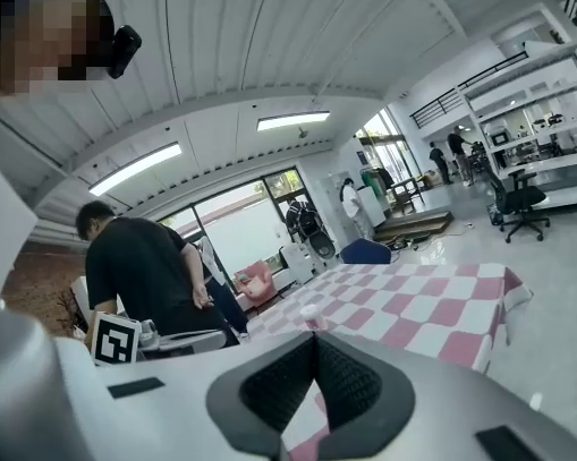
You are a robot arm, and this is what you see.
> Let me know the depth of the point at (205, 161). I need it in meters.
~2.978 meters
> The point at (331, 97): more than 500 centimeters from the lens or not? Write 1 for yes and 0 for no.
0
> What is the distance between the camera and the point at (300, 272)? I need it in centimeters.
~343.5 centimeters
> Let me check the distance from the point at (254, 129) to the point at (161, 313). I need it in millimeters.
~2918 millimeters
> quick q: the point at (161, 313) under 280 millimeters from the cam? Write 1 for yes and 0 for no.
0
